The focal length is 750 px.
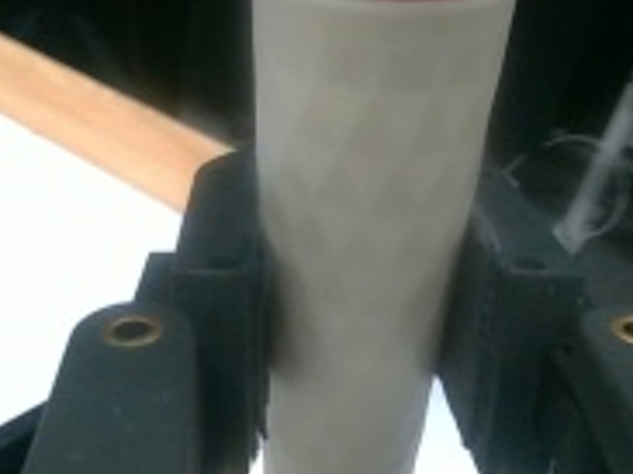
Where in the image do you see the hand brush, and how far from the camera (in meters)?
[382, 247], 0.079 meters

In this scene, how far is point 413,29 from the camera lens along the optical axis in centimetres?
6.5

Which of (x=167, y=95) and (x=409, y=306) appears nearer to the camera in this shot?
(x=409, y=306)

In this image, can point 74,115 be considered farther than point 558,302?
Yes

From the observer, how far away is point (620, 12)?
1.453 metres

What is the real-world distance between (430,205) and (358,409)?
0.030m

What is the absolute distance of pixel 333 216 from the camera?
77mm

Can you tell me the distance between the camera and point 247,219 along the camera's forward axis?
0.086 meters

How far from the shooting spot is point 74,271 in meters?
0.349

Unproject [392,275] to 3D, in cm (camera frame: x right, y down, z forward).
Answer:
(0.8, 0.4, 8.2)

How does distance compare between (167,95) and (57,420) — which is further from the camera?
(167,95)

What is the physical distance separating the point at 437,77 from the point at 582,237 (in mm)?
1603

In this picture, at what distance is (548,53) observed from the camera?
1.585 meters

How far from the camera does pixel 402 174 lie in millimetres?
74

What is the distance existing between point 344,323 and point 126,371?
2.8 centimetres

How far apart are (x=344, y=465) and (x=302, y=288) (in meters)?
0.029

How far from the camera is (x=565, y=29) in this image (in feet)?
5.060

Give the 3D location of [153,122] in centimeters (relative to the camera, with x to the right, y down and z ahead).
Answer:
(-10.8, -7.6, 49.3)
